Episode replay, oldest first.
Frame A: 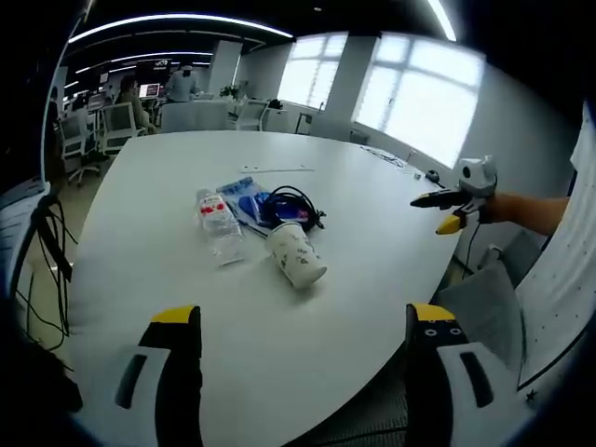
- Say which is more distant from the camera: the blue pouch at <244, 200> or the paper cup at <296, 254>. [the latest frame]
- The blue pouch
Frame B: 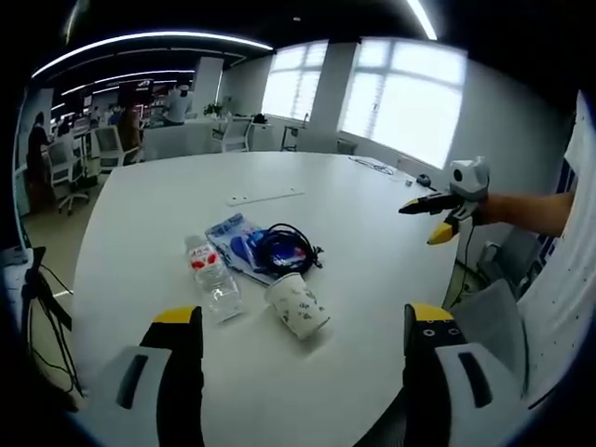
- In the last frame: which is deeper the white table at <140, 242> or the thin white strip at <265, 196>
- The thin white strip
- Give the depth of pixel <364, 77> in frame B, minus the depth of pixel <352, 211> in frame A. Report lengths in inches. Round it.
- 70 inches
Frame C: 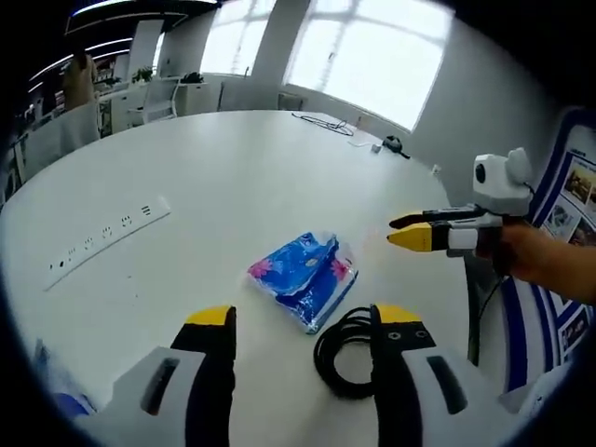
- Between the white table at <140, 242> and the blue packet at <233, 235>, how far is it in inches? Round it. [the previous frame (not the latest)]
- 9 inches
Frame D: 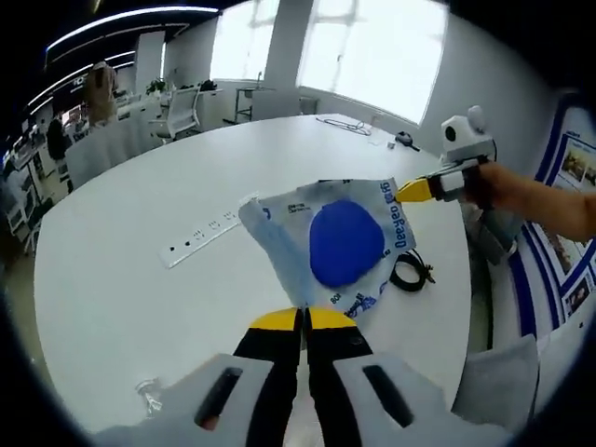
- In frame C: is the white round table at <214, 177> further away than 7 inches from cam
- Yes
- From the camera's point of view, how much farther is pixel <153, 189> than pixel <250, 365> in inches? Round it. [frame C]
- 5 inches
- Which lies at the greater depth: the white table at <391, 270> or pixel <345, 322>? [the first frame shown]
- The white table at <391, 270>
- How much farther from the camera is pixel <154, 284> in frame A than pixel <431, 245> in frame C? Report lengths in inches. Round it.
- 2 inches
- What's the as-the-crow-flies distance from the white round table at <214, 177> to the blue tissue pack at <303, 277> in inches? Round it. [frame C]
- 11 inches
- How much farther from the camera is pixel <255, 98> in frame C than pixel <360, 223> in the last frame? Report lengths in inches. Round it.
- 87 inches
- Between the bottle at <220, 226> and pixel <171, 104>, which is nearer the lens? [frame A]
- The bottle at <220, 226>
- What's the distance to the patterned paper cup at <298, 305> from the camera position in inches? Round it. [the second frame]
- 9 inches
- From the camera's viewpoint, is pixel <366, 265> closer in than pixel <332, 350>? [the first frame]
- No
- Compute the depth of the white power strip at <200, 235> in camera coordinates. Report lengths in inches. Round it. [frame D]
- 14 inches
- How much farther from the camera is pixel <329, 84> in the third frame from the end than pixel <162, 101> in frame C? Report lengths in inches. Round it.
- 51 inches
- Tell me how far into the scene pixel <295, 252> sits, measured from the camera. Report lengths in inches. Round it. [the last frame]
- 5 inches
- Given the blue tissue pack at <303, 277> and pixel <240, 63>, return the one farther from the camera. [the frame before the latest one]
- Pixel <240, 63>
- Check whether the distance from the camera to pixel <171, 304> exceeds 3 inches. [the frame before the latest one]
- Yes
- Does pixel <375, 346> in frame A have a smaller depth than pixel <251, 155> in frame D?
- Yes
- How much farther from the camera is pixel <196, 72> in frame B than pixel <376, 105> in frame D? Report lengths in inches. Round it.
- 72 inches
